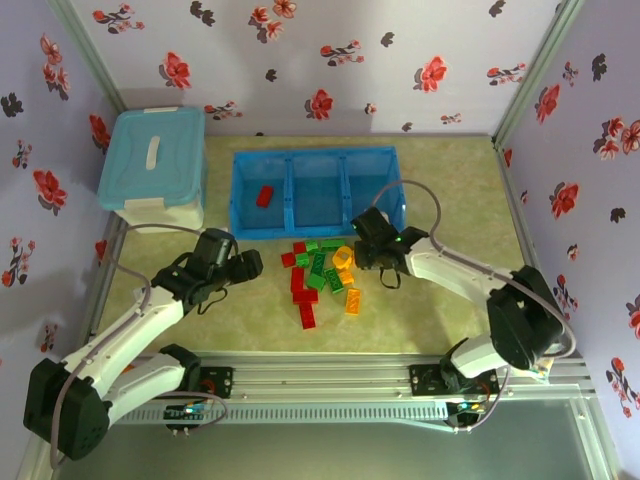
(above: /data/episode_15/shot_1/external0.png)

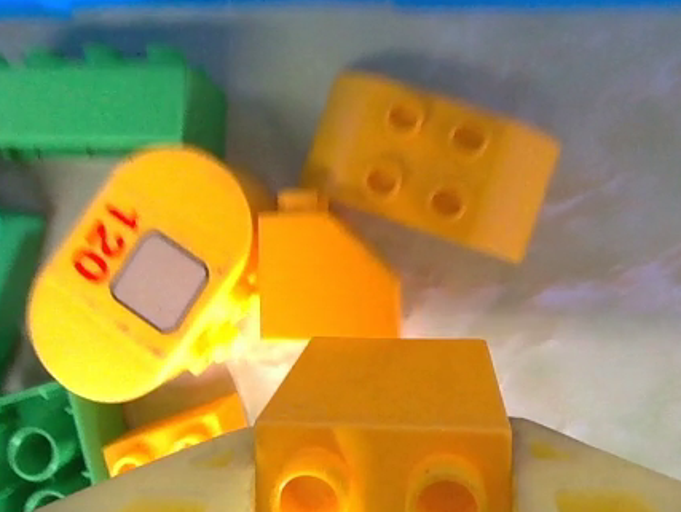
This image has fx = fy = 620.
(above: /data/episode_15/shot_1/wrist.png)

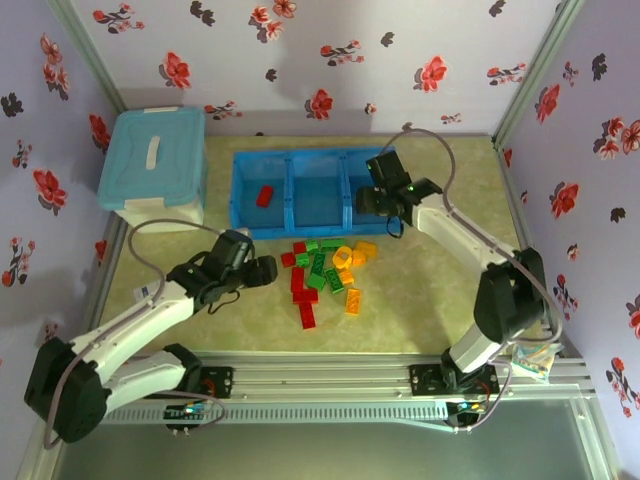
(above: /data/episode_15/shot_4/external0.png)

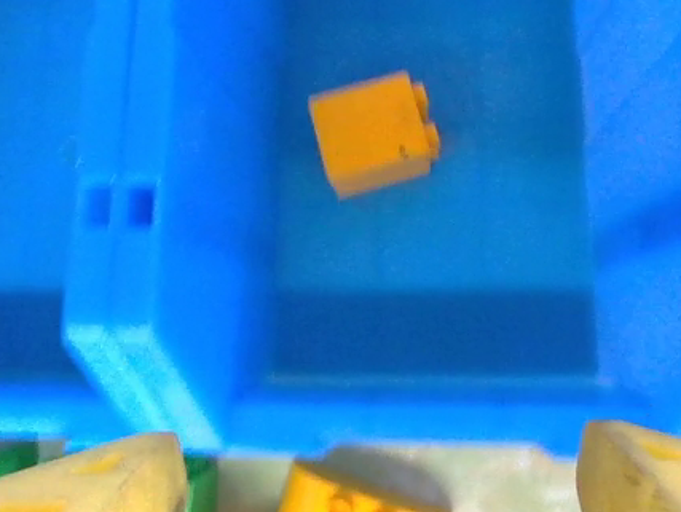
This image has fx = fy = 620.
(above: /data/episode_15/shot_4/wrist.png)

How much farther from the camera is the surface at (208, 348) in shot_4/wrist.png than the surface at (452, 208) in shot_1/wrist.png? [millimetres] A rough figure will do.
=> 33 millimetres
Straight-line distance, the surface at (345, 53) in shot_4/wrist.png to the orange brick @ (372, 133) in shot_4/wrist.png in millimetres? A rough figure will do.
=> 59 millimetres
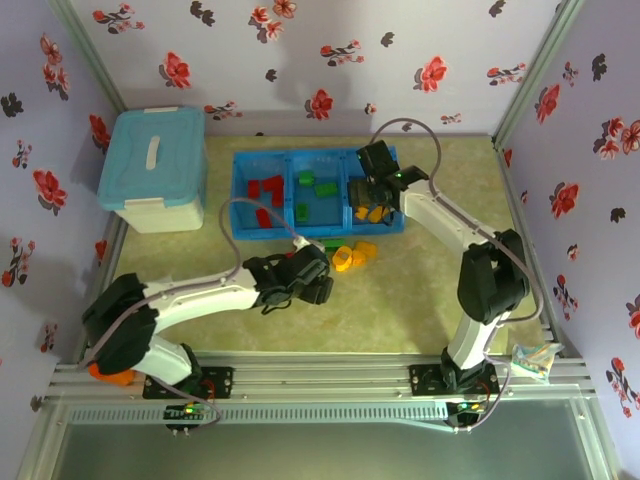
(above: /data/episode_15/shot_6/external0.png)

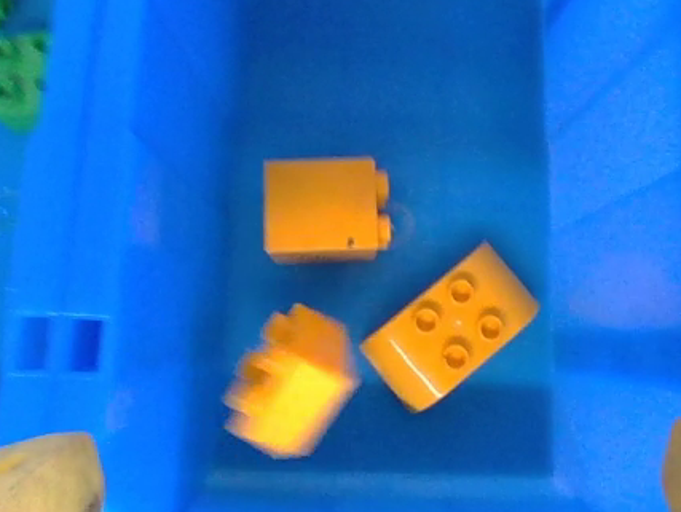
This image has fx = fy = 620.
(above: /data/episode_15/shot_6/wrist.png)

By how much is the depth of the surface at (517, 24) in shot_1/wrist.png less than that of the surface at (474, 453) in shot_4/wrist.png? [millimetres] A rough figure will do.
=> 79 millimetres
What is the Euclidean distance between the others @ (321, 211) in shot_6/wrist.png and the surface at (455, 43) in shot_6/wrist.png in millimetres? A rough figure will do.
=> 101 millimetres
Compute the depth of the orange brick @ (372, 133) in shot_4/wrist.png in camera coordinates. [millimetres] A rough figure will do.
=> 225 millimetres
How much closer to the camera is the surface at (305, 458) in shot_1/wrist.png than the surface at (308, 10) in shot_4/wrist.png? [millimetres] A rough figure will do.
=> 191 millimetres
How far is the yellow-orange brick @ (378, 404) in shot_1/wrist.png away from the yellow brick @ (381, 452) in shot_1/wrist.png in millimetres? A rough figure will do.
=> 8 millimetres
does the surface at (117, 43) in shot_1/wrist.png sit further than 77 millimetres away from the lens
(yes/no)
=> yes
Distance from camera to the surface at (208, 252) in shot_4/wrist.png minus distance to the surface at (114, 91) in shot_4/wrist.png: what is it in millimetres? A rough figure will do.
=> 26 millimetres
